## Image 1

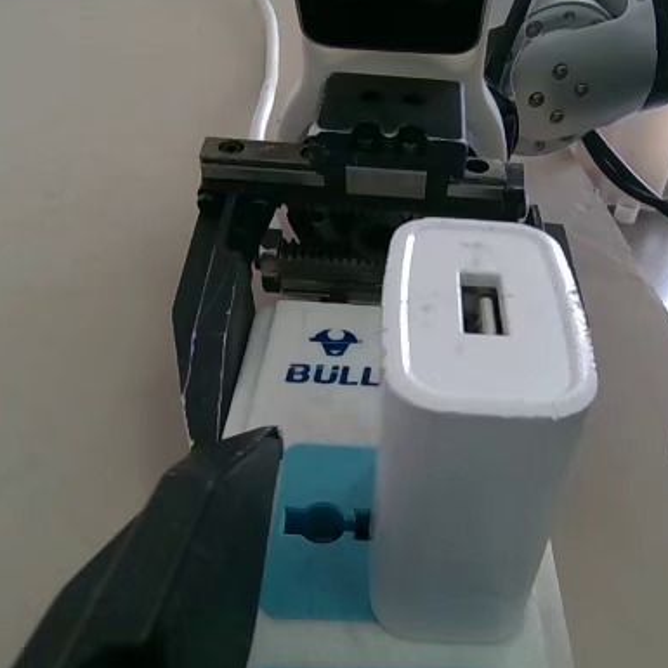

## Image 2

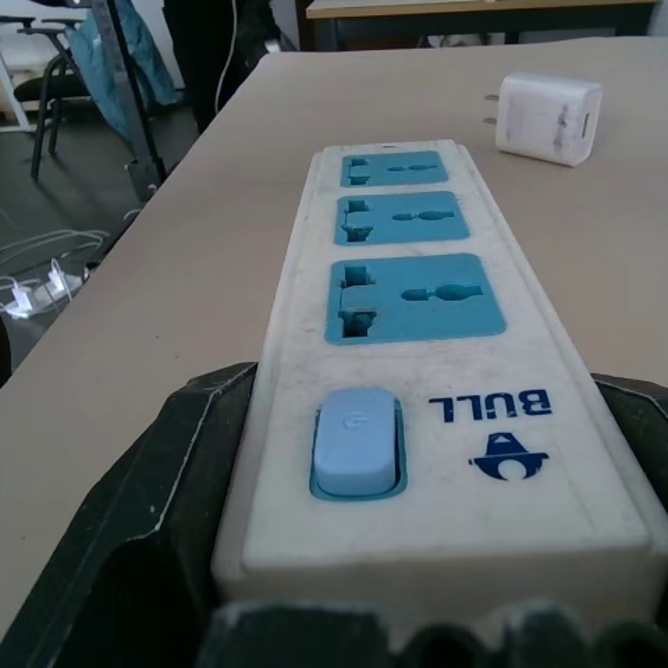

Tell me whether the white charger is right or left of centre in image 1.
Right.

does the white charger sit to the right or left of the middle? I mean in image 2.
Right.

